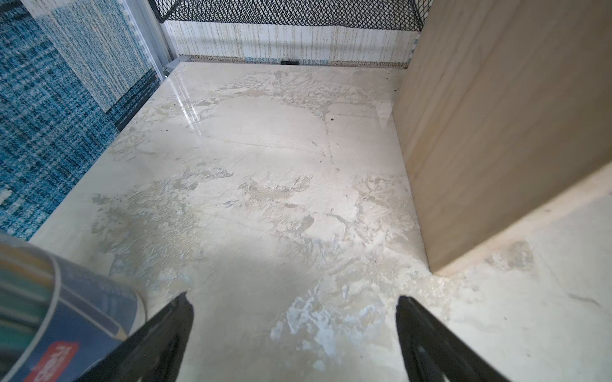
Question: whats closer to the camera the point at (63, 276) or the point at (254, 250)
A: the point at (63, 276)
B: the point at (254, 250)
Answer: A

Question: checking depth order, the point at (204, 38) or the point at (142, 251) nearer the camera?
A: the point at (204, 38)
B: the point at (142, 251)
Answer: B

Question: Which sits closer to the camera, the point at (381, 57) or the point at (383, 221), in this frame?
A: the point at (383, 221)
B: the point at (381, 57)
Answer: A

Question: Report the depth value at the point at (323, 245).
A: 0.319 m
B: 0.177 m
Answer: B

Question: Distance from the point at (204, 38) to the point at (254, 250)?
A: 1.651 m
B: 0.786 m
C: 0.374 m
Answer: C

